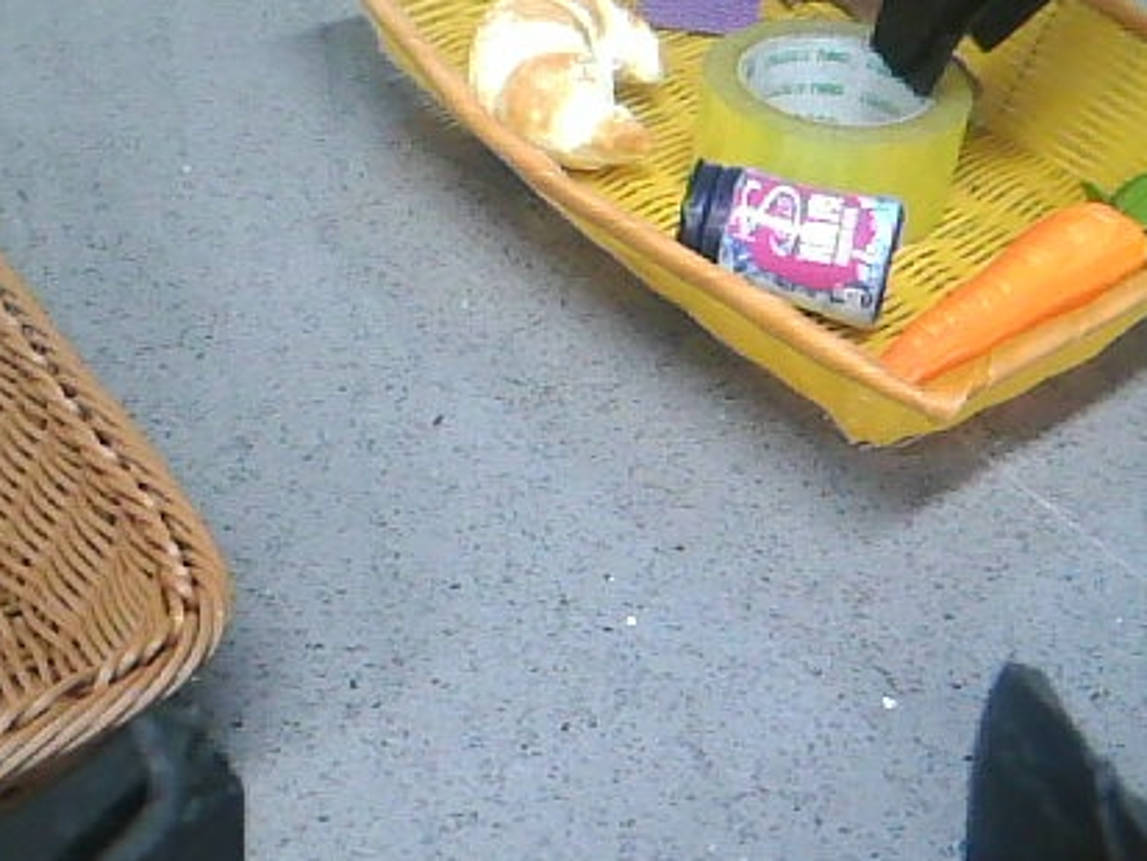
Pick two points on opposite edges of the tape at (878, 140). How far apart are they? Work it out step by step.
Actual span ≈ 10.8 cm
Edge pixels: (707, 61), (954, 162)
Span in pixels = √((954 - 707)² + (162 - 61)²) = 267 px
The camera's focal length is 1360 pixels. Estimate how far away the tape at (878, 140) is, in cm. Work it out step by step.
Depth = focal length · actual span / span in pixels = 1360 · 10.8 / 267 = 55.0 cm
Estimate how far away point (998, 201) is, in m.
0.593
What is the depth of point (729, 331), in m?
0.465
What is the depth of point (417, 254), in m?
0.542
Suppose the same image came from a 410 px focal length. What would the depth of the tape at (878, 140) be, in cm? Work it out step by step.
Depth = focal length · actual span / span in pixels = 410 · 10.8 / 267 = 16.6 cm
